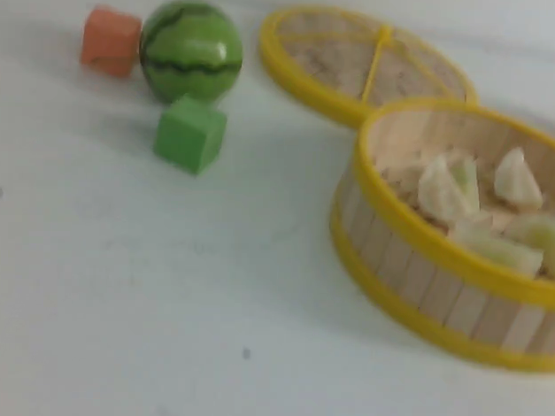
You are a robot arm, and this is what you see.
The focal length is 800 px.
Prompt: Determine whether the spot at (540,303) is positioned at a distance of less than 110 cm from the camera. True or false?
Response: True.

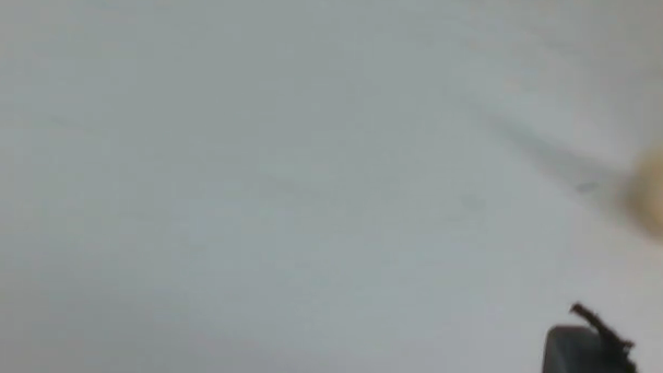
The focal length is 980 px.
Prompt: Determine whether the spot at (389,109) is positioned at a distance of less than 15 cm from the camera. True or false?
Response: False.

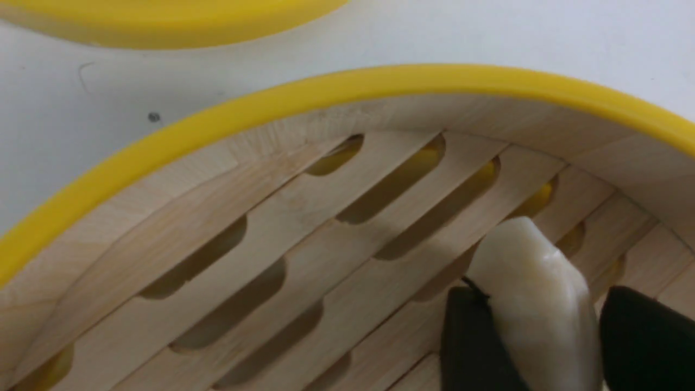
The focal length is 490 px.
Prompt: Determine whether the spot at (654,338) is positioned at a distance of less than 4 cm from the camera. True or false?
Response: False.

